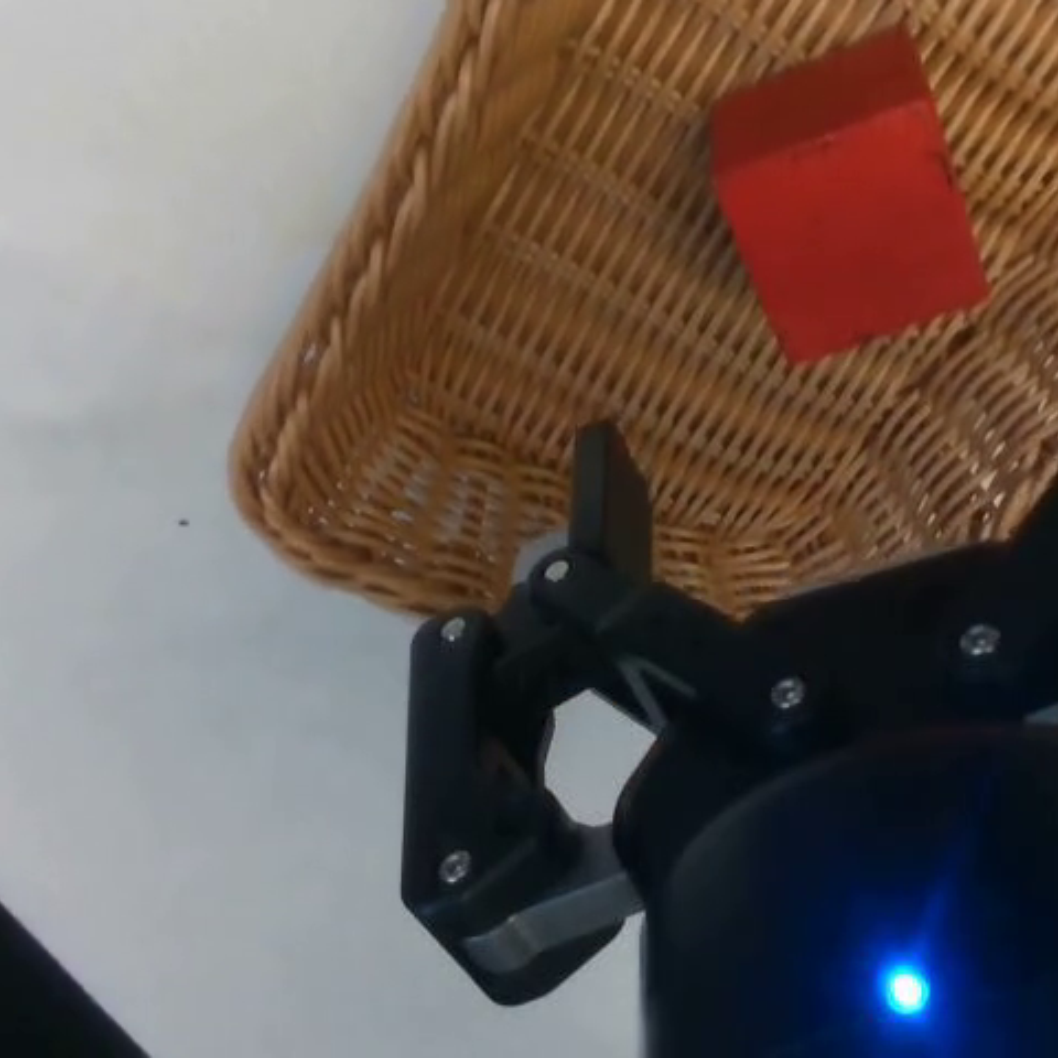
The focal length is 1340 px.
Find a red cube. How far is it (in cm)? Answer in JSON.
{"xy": [832, 175], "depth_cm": 28.1}
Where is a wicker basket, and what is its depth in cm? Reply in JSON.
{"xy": [534, 276], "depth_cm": 35.4}
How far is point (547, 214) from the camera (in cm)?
34.6
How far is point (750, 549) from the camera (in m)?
0.411
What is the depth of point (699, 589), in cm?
40.2
